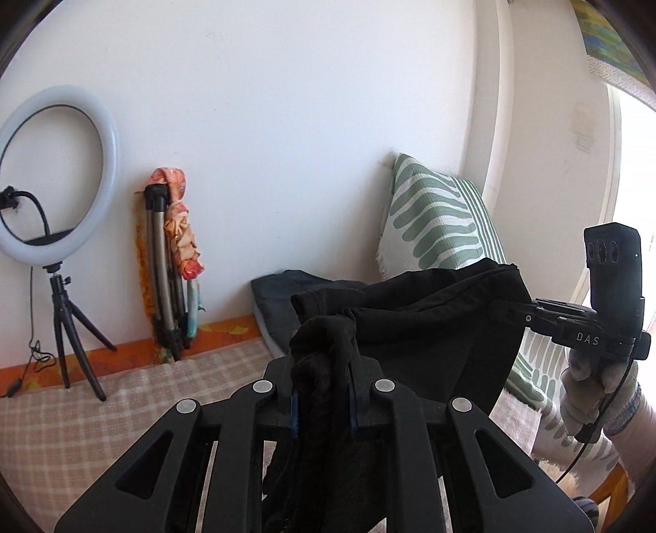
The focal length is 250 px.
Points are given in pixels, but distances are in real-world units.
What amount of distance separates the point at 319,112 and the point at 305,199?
0.192 metres

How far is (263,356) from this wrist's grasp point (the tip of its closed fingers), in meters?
0.356

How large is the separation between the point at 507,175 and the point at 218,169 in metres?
1.397

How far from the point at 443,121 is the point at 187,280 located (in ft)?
3.025

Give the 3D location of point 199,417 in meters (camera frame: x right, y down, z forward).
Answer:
(-0.040, 0.047, 0.064)

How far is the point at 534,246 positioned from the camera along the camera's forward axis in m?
1.008

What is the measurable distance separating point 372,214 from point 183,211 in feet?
1.657

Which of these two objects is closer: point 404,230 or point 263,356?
point 263,356

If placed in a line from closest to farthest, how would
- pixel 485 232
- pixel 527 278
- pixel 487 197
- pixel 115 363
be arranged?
pixel 115 363 < pixel 485 232 < pixel 487 197 < pixel 527 278

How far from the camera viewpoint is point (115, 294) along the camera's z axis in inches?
13.19

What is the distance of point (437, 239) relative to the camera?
1.889ft

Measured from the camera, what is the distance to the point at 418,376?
146 millimetres

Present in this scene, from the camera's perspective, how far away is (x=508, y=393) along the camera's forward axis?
0.416m

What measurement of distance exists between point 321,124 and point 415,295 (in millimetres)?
429

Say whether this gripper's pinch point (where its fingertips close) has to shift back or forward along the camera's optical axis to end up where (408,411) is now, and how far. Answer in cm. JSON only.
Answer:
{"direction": "back", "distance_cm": 6.6}

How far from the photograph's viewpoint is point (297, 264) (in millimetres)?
590

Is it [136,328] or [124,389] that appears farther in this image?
[136,328]

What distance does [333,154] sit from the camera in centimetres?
51.7

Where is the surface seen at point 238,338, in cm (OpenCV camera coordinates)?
(-17.4, 13.6, 48.3)

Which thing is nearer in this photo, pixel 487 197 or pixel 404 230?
pixel 404 230

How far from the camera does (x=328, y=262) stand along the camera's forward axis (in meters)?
0.654

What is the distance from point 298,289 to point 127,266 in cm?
36.1

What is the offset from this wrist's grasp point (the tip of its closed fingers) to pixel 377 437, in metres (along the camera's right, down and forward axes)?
(0.017, 0.018, -0.064)

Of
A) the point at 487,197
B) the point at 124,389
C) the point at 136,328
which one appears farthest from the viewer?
the point at 487,197

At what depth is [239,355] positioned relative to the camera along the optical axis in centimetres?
43.3

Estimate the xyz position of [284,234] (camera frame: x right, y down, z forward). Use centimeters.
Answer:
(-8.3, -8.1, 53.2)

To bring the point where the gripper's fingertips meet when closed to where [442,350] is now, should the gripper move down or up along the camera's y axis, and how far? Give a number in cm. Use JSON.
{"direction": "down", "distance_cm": 2.1}
